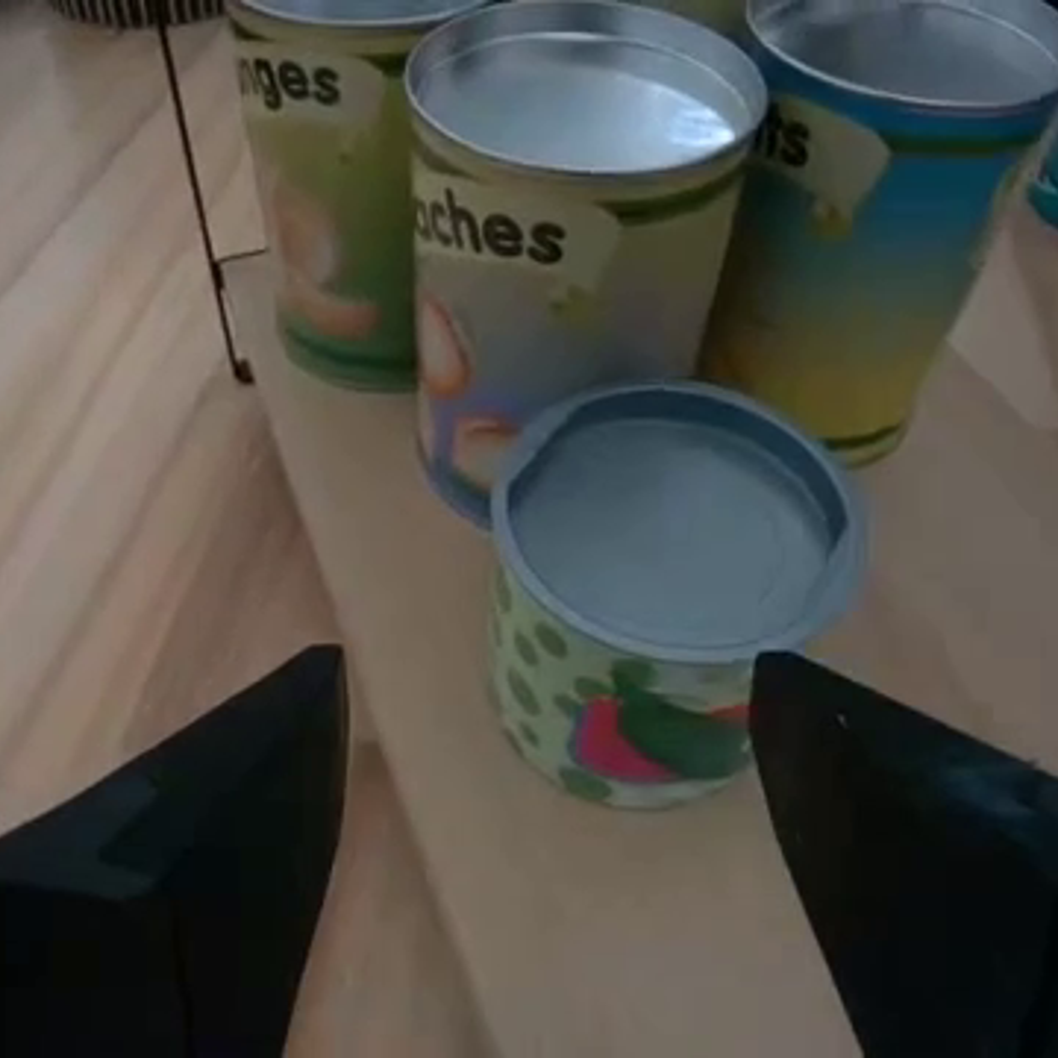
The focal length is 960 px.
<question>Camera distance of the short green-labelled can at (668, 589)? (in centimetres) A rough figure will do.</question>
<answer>I'd estimate 17 cm.</answer>
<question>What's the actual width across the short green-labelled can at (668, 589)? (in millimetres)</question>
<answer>59 mm or so.</answer>
